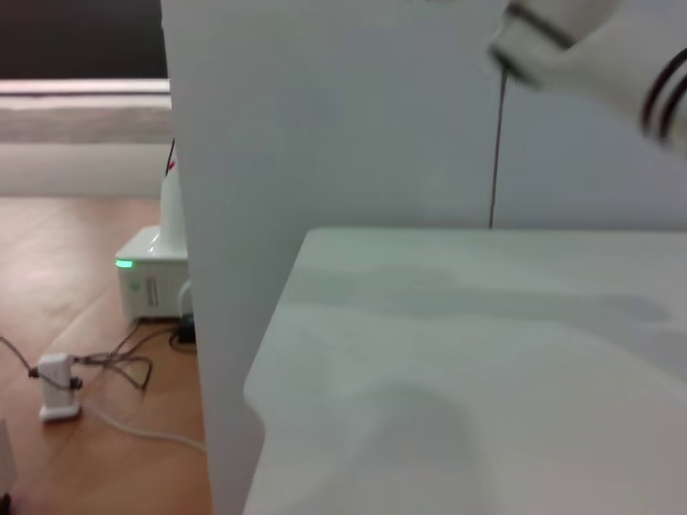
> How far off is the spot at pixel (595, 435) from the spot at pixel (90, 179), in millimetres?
3834 mm
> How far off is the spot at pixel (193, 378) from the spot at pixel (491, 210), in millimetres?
1346 mm
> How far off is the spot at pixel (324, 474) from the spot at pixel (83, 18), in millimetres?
5183 mm
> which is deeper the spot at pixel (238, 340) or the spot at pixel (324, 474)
the spot at pixel (238, 340)
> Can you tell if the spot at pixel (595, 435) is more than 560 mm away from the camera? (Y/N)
N
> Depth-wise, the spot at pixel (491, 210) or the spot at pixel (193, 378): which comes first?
the spot at pixel (491, 210)
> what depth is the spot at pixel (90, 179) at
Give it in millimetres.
3796 mm
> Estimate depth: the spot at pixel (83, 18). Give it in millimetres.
4776 mm
